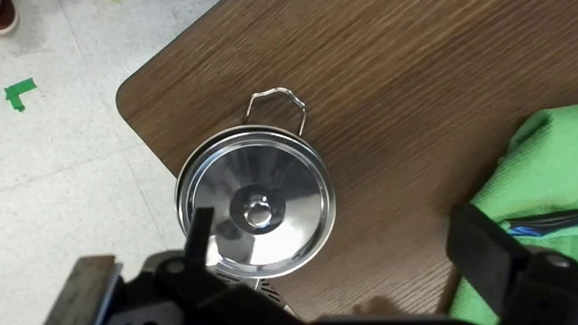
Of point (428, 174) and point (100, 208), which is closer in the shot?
point (428, 174)

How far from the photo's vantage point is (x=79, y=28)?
34.93 inches

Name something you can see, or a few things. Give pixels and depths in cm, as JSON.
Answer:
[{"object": "shiny round lid", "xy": [291, 168], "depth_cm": 24.0}]

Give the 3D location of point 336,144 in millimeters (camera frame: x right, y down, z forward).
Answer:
(31, -12, 290)

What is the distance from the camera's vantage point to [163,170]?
3.178 feet

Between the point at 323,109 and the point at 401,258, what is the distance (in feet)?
0.40

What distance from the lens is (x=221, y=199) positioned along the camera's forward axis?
0.24 metres

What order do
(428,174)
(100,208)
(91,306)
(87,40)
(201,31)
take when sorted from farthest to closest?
(100,208) → (87,40) → (428,174) → (201,31) → (91,306)

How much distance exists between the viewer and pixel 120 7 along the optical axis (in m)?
0.88

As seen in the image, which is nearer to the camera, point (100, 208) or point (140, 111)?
point (140, 111)

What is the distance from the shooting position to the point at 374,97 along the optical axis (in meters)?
0.28

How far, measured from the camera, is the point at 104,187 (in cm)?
97.2

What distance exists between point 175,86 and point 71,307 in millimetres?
203

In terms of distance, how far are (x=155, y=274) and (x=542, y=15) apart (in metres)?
0.28

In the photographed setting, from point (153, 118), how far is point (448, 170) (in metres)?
0.20

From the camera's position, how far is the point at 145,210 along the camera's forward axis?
993 mm

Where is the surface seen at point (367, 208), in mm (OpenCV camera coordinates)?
(54, 32, 302)

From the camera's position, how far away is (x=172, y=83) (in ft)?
0.90
